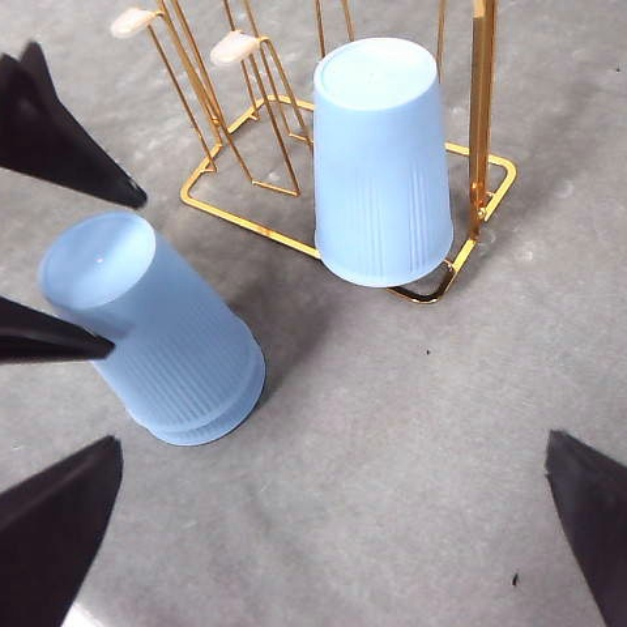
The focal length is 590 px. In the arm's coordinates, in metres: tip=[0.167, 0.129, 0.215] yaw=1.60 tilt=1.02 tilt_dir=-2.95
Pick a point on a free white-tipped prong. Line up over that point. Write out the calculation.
Free white-tipped prong: at (231, 48)
Going straight down, the gripper lands at: (436, 613)
Error right in the image ≈ -0.066 m
Error up in the image ≈ 0.238 m
Image right, in the arm's axes = (cos(yaw), sin(yaw)) = (cos(1.60), sin(1.60)) = (-0.029, 1.000)
Image up, in the arm's axes = (-sin(yaw), cos(yaw)) = (-1.000, -0.029)
Move = error right · image right + error up · image up = -0.066 · (-0.029, 1.000) + 0.238 · (-1.000, -0.029) = (-0.236, -0.073) m
Goal = tip + move = (0.167, 0.129) + (-0.236, -0.073) = (-0.069, 0.056) m
Distance to move = √((-0.236)² + (-0.073)²) = 0.247 m
Lined up before moving (within 0.02 m)? 0.247 ≥ 0.02, so no
